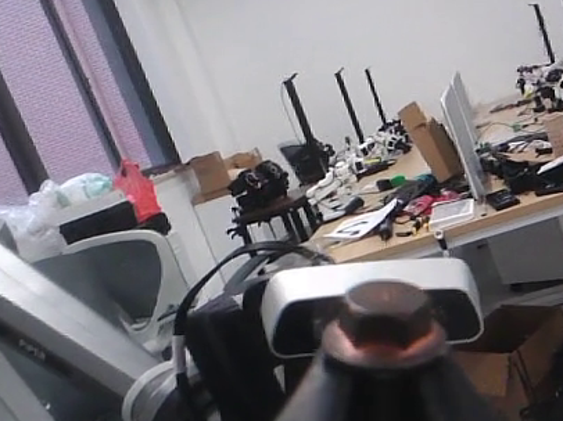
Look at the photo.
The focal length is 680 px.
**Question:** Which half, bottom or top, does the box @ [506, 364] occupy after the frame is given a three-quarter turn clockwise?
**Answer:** top

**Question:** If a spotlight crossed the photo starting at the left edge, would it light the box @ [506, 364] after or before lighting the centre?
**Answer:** after

